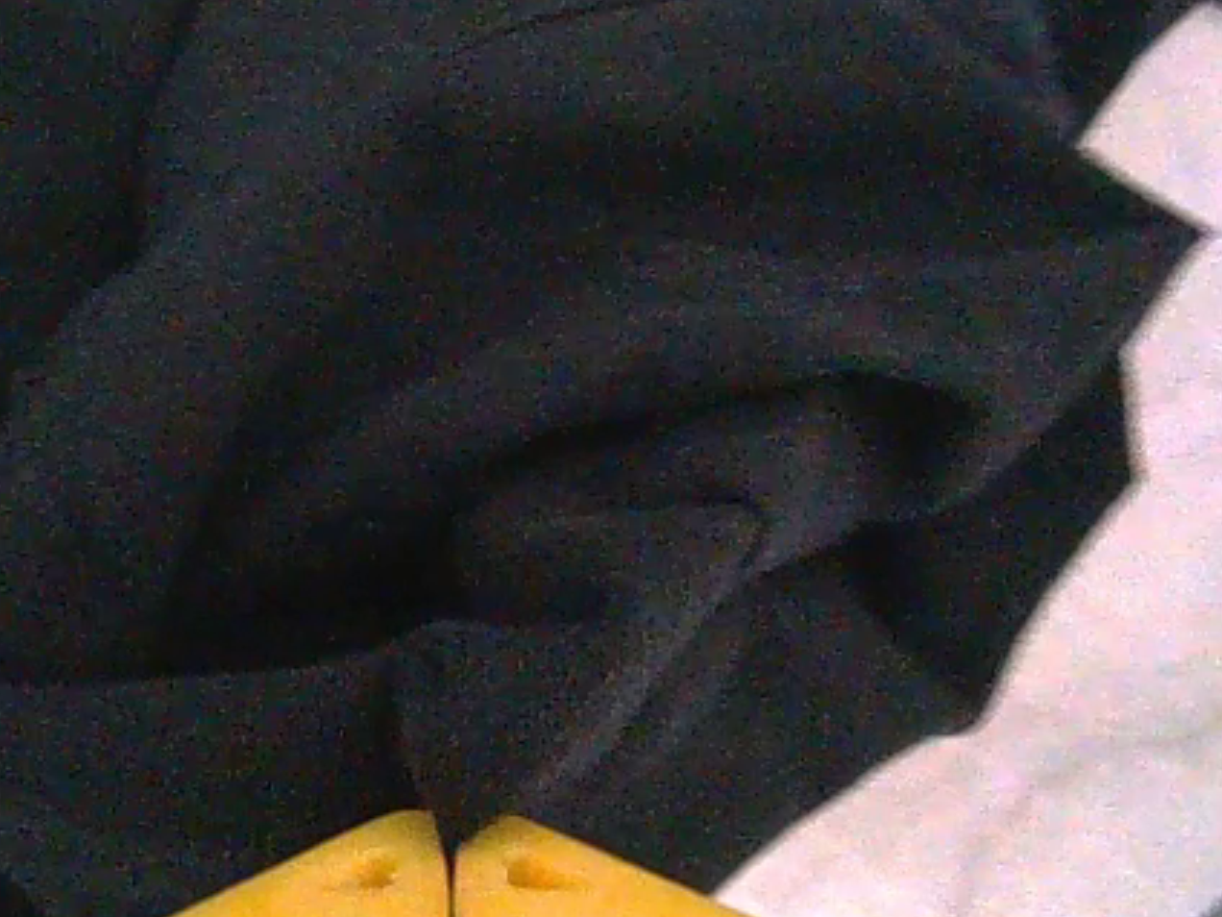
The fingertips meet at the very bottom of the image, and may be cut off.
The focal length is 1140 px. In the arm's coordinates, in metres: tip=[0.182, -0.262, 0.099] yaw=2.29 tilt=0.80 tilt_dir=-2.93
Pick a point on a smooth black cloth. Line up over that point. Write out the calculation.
Smooth black cloth: pixel (260, 304)
Going straight down, the gripper lands at: (208, 807)
Error right in the image ≈ -0.010 m, after correcting for the viewing angle (in raw pixels, the point is right of the landing spot)
Error up in the image ≈ 0.057 m
Image right, in the arm's axes = (cos(yaw), sin(yaw)) = (cos(2.29), sin(2.29)) = (-0.659, 0.752)
Image up, in the arm's axes = (-sin(yaw), cos(yaw)) = (-0.752, -0.659)
Move = error right × image right + error up × image up = -0.010 × (-0.659, 0.752) + 0.057 × (-0.752, -0.659) = (-0.036, -0.045) m
New position = tip + move = (0.182, -0.262) + (-0.036, -0.045) = (0.146, -0.307) m
Distance to move = √((-0.036)² + (-0.045)²) = 0.058 m
Lined up before the move (within 0.02 m)? 0.058 ≥ 0.02, so no
